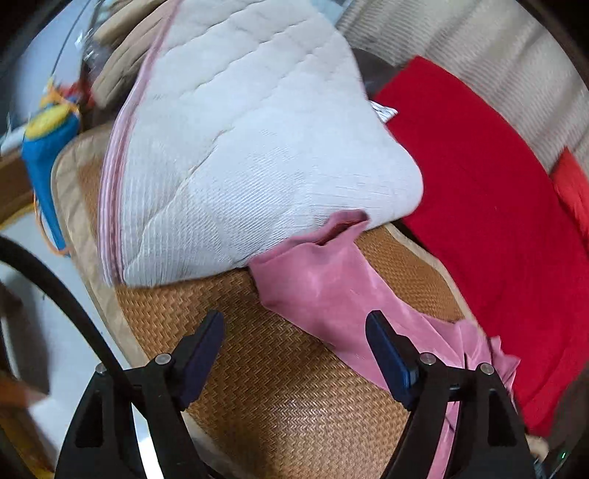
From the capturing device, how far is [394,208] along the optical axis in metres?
0.363

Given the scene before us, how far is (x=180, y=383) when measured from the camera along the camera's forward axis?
0.062 meters

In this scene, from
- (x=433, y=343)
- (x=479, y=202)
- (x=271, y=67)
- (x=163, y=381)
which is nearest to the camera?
(x=163, y=381)

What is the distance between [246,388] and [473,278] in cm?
55.0

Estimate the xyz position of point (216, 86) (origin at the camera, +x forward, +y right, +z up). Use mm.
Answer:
(224, -101, 217)

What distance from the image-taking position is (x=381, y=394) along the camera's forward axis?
0.662 feet

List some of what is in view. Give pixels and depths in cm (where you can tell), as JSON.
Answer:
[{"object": "cuff", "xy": [346, 225]}, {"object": "white quilted cushion", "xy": [239, 147], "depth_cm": 19.5}]

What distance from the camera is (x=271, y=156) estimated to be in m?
0.211

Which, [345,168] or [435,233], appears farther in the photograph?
[435,233]

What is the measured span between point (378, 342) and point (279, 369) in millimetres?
124

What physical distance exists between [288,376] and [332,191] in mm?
199

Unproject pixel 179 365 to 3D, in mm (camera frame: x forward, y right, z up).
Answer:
(68, -42, -41)

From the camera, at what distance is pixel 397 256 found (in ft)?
1.215

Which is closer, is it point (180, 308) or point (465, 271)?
point (180, 308)

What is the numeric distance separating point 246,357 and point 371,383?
138 millimetres

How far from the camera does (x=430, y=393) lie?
2.00 inches

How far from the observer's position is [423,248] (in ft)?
1.519

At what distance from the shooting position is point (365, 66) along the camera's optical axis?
60.6cm
